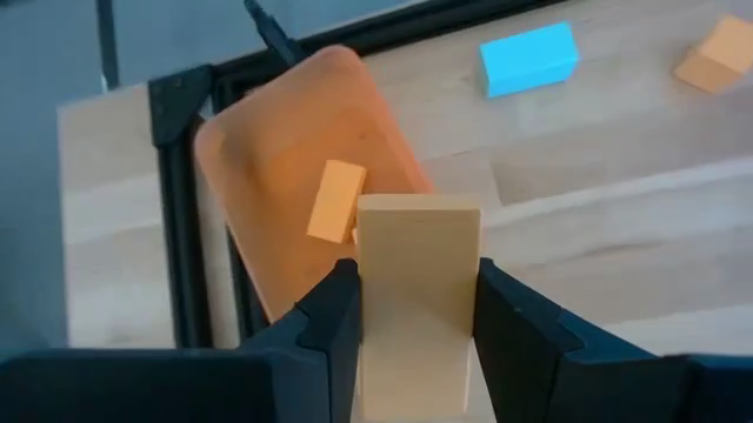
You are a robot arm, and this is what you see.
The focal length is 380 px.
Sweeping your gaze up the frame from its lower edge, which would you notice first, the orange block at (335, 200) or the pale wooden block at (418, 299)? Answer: The pale wooden block
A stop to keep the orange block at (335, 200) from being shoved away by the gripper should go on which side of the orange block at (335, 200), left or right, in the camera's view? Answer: Left
